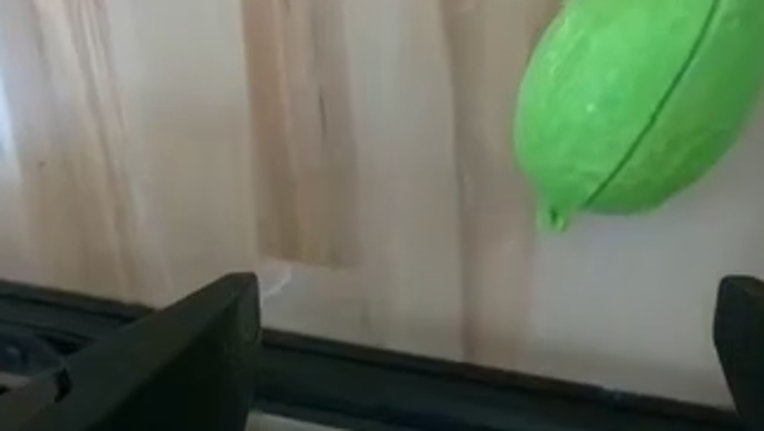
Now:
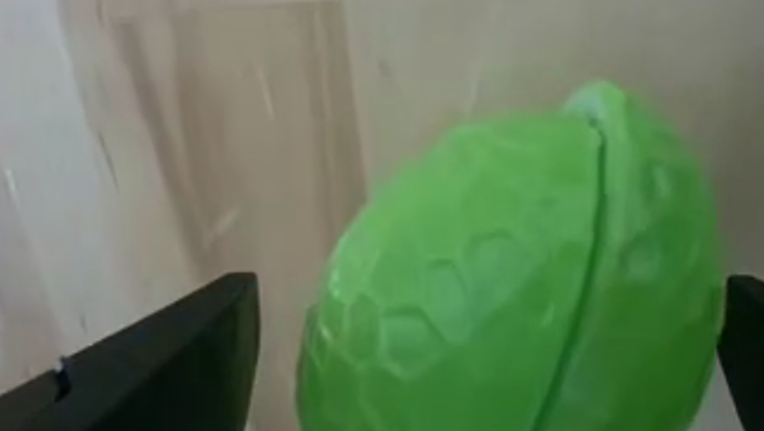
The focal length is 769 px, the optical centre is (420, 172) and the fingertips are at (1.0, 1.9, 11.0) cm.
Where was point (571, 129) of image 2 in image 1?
out of view
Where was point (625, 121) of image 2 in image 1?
out of view
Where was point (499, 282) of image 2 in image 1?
[656, 24]
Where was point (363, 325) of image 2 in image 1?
[574, 39]
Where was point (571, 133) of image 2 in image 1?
out of view
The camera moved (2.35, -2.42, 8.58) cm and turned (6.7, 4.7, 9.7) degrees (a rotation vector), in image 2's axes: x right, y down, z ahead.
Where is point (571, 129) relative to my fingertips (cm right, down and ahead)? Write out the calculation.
In image 1: out of view, so can't triangulate
Depth by eye ≈ 9.2 cm
Right of the camera = (x - centre x) * depth / focal length = (571 - 420) * 9.2 / 769 = 1.8 cm
Down from the camera = (y - centre y) * depth / focal length = (129 - 172) * 9.2 / 769 = -0.5 cm
Offset = (right, down, depth) - fingertips = (1.8, -0.5, 9.2) - (1.0, 1.9, 11.0) = (0.8, -2.4, -1.8) cm
Between the fingers? no
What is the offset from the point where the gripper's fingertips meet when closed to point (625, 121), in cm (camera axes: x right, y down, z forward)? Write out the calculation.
In image 1: out of view, so can't triangulate
Depth by eye ≈ 9.0 cm
Right of the camera = (x - centre x) * depth / focal length = (625 - 420) * 9.0 / 769 = 2.4 cm
Down from the camera = (y - centre y) * depth / focal length = (121 - 172) * 9.0 / 769 = -0.6 cm
Offset = (right, down, depth) - fingertips = (2.4, -0.6, 9.0) - (1.0, 1.9, 11.0) = (1.4, -2.5, -2.0) cm
Between the fingers? no
